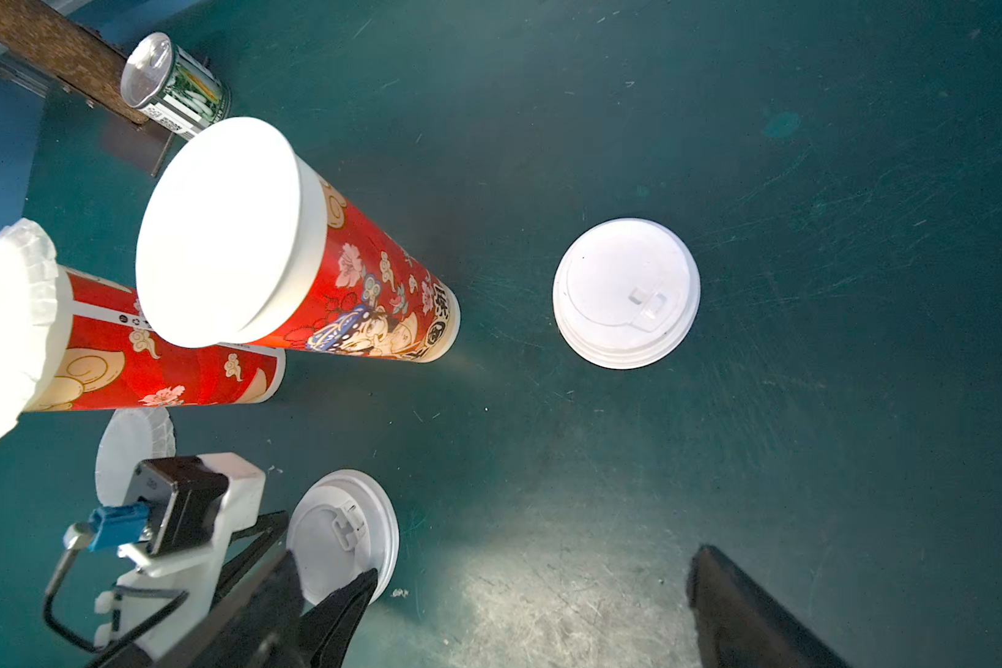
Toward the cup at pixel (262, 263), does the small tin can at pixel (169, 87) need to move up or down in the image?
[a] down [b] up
a
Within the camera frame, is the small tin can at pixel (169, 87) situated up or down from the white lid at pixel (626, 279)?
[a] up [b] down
a
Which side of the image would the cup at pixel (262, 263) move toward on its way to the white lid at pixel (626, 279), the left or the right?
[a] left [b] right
b
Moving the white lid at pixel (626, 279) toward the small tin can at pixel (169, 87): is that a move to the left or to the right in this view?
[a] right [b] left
b
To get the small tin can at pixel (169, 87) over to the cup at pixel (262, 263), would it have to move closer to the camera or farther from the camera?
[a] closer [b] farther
a
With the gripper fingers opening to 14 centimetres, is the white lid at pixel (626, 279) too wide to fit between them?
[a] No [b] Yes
a
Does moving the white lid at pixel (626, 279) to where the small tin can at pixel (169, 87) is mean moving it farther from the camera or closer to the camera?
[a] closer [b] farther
b
